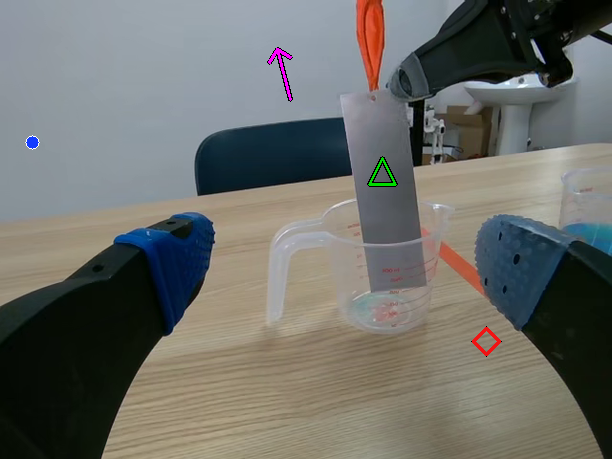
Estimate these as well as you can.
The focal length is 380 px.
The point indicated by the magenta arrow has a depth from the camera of 132.1 cm.
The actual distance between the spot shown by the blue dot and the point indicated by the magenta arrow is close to 86.0 cm.
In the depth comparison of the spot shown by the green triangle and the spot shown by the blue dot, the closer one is the spot shown by the green triangle.
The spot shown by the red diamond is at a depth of 27.5 cm.
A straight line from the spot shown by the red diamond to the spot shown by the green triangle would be 14.7 cm long.
